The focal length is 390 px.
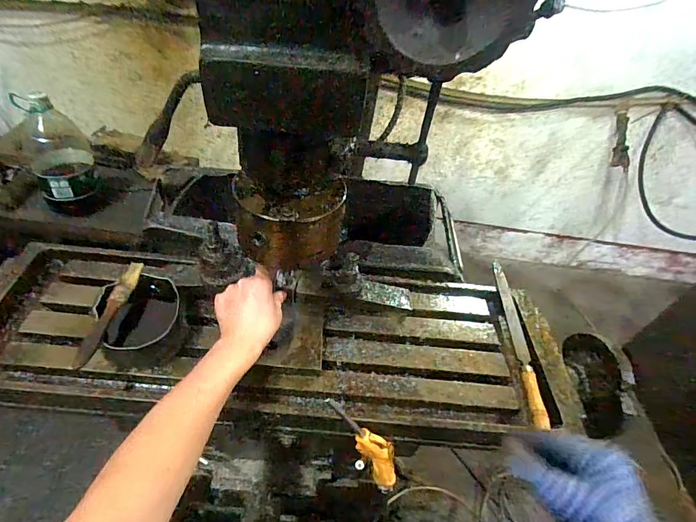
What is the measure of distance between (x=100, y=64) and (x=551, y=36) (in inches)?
71.08

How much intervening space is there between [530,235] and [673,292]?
95.2 centimetres

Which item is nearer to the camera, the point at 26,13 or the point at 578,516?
the point at 578,516

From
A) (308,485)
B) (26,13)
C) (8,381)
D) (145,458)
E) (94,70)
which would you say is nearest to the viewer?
(145,458)

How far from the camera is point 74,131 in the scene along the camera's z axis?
118.2cm

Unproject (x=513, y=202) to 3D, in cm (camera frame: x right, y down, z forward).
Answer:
(74.3, -26.5, 183.8)

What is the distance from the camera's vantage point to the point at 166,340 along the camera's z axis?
48.3 cm

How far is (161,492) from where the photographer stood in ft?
0.92

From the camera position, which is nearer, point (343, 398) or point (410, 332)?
point (343, 398)

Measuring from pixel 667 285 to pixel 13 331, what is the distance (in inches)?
109.24

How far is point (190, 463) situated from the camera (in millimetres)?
320

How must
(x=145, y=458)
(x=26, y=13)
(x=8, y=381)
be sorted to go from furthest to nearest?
1. (x=26, y=13)
2. (x=8, y=381)
3. (x=145, y=458)

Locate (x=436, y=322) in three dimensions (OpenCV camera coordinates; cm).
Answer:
(12.8, 9.1, 58.9)

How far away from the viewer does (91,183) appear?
1264mm

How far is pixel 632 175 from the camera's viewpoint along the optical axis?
1.65m

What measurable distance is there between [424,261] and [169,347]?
40.4cm

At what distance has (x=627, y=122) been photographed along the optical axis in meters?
1.48

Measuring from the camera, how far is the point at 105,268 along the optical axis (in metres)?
0.61

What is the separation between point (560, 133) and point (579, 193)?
324 mm

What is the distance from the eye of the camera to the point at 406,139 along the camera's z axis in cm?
160.7

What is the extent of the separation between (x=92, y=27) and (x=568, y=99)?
1.93m

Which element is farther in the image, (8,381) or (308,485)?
(308,485)

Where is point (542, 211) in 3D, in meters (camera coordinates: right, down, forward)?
(0.896, -0.227, 1.889)
